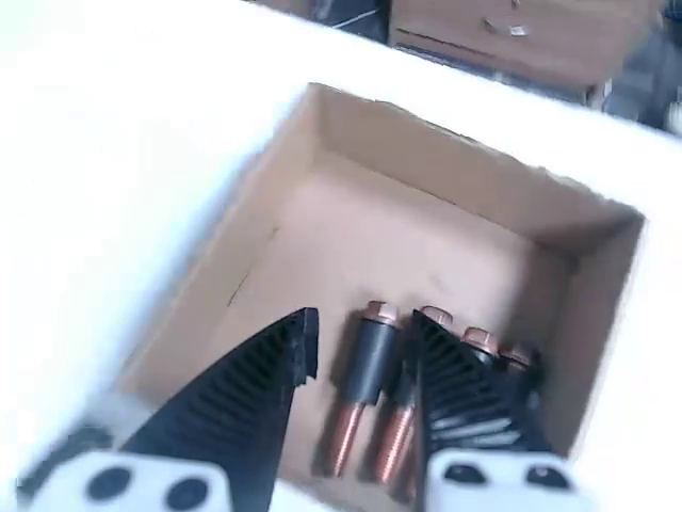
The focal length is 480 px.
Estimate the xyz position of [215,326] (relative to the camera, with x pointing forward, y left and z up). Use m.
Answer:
(0.222, 0.062, -0.033)

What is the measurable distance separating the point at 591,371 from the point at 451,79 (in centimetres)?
18.2

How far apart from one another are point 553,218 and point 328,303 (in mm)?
111

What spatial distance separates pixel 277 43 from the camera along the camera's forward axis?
0.948 ft

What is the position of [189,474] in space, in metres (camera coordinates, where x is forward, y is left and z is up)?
(0.075, 0.025, -0.034)

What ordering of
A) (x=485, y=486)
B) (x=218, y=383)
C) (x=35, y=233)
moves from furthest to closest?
1. (x=35, y=233)
2. (x=218, y=383)
3. (x=485, y=486)

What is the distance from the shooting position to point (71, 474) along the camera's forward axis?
0.07m

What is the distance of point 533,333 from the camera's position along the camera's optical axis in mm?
226

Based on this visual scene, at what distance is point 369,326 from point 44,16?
0.931ft

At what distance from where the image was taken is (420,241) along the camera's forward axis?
0.24 meters

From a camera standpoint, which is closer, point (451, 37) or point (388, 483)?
point (388, 483)

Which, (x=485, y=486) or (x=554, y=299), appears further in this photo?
(x=554, y=299)

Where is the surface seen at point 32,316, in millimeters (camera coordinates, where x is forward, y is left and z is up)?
(230, 151, -29)

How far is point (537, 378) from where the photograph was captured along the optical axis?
20.4cm

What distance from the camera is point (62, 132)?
0.877ft

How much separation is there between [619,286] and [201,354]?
0.579 ft

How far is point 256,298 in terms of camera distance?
22.9 cm

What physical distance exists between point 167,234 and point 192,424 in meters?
0.17

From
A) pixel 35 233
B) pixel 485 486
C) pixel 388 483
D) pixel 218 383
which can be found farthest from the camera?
pixel 35 233

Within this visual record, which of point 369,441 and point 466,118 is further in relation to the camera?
point 466,118

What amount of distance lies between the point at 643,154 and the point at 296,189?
0.19m

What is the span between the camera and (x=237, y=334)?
0.22 meters

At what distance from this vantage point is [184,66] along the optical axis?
0.28m
